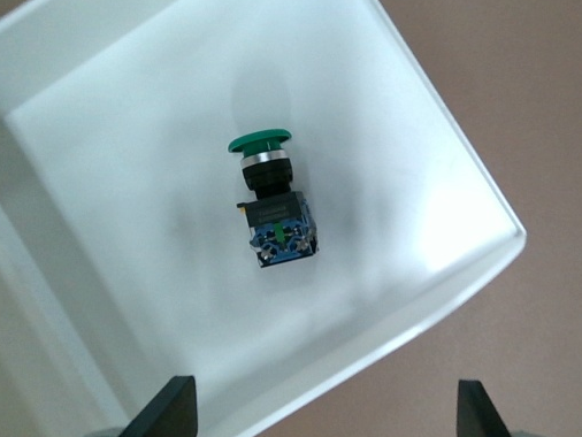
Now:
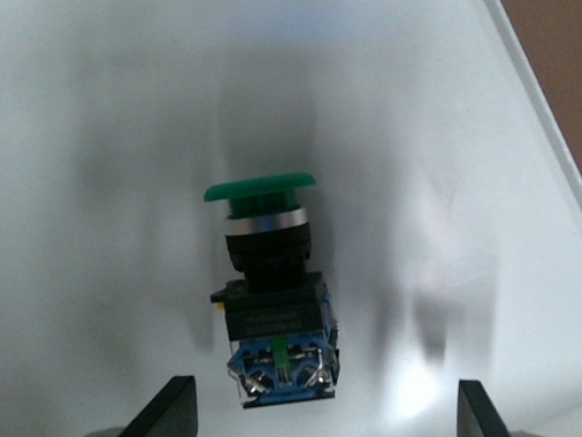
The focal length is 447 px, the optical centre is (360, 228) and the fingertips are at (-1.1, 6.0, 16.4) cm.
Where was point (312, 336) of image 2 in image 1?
[296, 220]
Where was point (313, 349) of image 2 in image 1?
[298, 228]
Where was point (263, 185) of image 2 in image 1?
[259, 135]
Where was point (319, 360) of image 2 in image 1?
[301, 234]
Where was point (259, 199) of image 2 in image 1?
[258, 144]
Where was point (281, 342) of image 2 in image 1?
[278, 225]
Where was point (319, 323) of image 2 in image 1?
[299, 212]
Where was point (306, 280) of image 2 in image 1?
[291, 192]
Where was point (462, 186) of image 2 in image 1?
[384, 132]
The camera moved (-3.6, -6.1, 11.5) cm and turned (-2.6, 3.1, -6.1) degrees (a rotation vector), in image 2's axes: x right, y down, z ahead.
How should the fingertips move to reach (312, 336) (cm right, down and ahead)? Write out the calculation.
In image 1: (296, 220)
Lens distortion: small
Corrected for the turn = (296, 220) rotated by (2.6, -3.1, 6.1) degrees = (273, 191)
Disparity in y = 191 - 336 = -145 px
Pixels from centre = 191 - 228 = -37 px
Depth = (focal length * move down - pixels from centre * move ahead) / disparity = (447 * (-6.1) - (-37) * 11.5) / (-145) = (-2726.7 - (-425.5)) / (-145) = -2301.2 / (-145) = 15.9 cm
Right of the camera = (x - centre x) * depth / focal length = (312 - 360) * 15.9 / 447 = -1.7 cm
Down from the camera = (y - centre y) * depth / focal length = (336 - 228) * 15.9 / 447 = 3.8 cm
From the fingertips = (right, down, depth) - fingertips = (-1.7, 3.8, 15.9) - (-1.1, 6.0, 16.4) = (-0.6, -2.2, -0.5) cm
Is that point where the fingertips would close? no
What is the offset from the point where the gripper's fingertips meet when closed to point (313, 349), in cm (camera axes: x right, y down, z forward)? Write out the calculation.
In image 1: (298, 228)
Lens distortion: small
Corrected for the turn = (298, 228) rotated by (2.6, -3.1, 6.1) degrees = (275, 200)
Disparity in y = 200 - 349 = -149 px
Pixels from centre = 200 - 228 = -28 px
Depth = (focal length * move down - pixels from centre * move ahead) / disparity = (447 * (-6.1) - (-28) * 11.5) / (-149) = (-2726.7 - (-322)) / (-149) = -2404.7 / (-149) = 16.1 cm
Right of the camera = (x - centre x) * depth / focal length = (313 - 360) * 16.1 / 447 = -1.7 cm
Down from the camera = (y - centre y) * depth / focal length = (349 - 228) * 16.1 / 447 = 4.4 cm
From the fingertips = (right, down, depth) - fingertips = (-1.7, 4.4, 16.1) - (-1.1, 6.0, 16.4) = (-0.6, -1.6, -0.3) cm
Is that point where the fingertips would close? maybe
